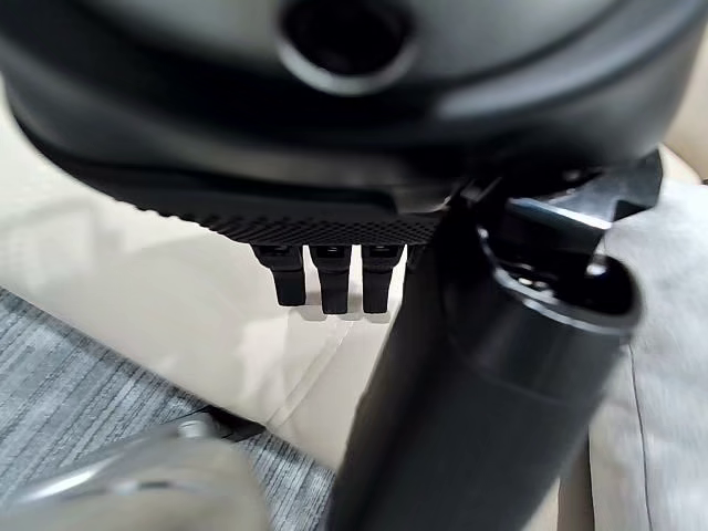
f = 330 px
<question>i need the depth for point <80, 379>
(in centimeters)</question>
<answer>Approximately 53 centimeters.</answer>
<question>Is point <73, 384> less than 20 centimeters out from the lens?</question>
<answer>nope</answer>
<question>How far does point <623, 479> sit from point <126, 238>? (in centimeters)</question>
<answer>Estimated: 32 centimeters.</answer>
<question>Find the distance between point <174, 191> and the camera. (in centimeters)</question>
<answer>6 centimeters.</answer>
<question>Based on this photo, what's the distance between point <73, 384> and point <80, 379>? (in centimeters)</question>
<answer>Best guess: 1 centimeter.</answer>
<question>how far away is point <689, 384> from the camera in this shot
(in centimeters)</question>
<answer>The depth is 17 centimeters.</answer>
<question>Given point <126, 238> and point <142, 204>, return the one farther from the camera.</question>
<answer>Point <126, 238> lies farther out.</answer>
<question>Please tell me the depth of point <623, 479> as seen from the camera. (in centimeters)</question>
<answer>Somewhere near 19 centimeters.</answer>
